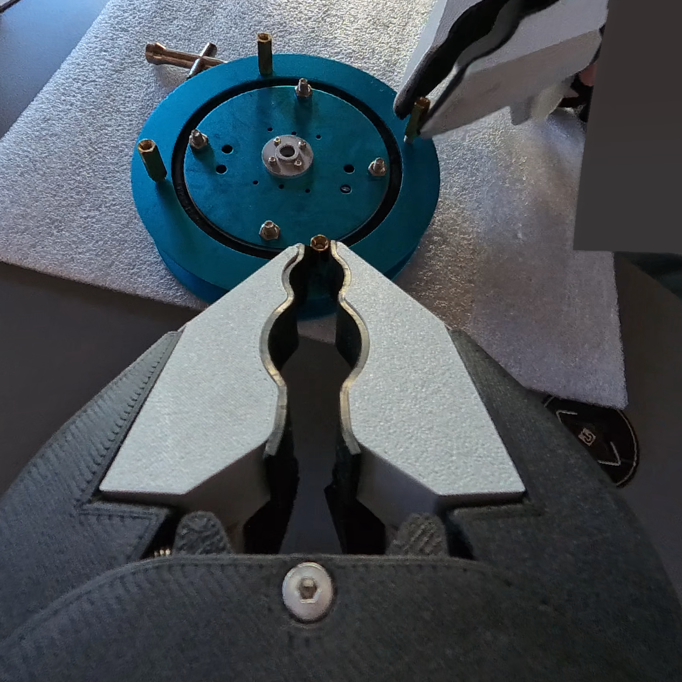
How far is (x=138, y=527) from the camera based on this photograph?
0.06 metres

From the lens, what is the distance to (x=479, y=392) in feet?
0.28

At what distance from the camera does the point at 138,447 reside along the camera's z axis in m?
0.07

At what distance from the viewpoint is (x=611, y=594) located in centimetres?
5.9

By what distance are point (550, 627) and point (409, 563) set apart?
1.6cm

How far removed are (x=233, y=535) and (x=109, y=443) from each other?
0.03 m

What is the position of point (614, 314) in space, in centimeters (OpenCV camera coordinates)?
(10.7, -1.2, 17.6)

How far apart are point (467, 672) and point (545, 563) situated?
1.9 centimetres

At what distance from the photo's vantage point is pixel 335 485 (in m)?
0.15

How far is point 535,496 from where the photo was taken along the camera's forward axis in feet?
0.22

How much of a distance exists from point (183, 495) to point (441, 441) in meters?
0.04

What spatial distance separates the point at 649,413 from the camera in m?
0.17

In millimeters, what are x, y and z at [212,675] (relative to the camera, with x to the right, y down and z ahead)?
(-13, 33, 48)

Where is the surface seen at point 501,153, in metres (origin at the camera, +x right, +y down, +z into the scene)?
(0.077, -0.091, 0.203)

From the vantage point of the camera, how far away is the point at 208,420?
77mm

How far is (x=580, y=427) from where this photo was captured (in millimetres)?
165
